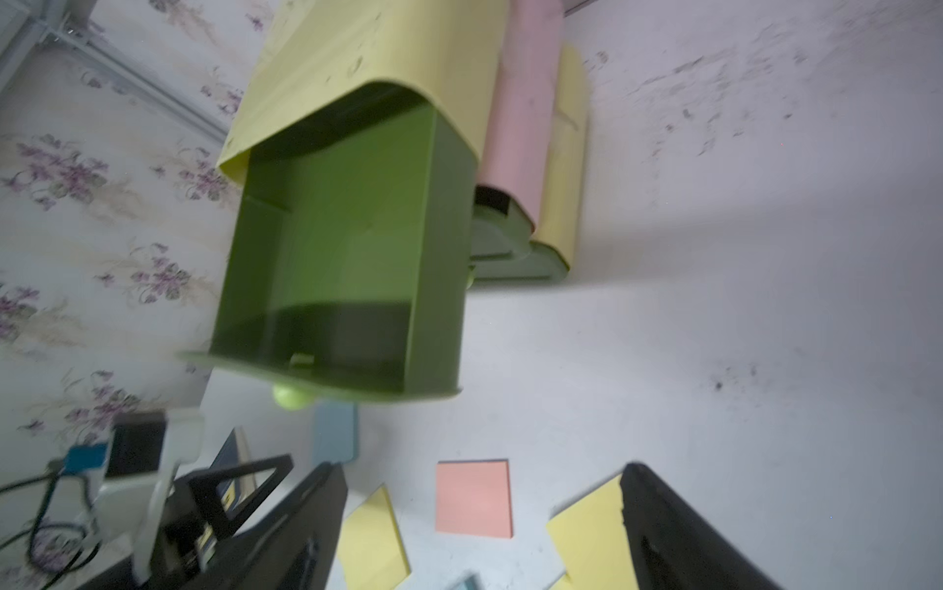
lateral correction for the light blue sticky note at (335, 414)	left
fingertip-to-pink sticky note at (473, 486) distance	23 centimetres
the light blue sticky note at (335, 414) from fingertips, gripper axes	left 18 centimetres, down 23 centimetres, forward 25 centimetres
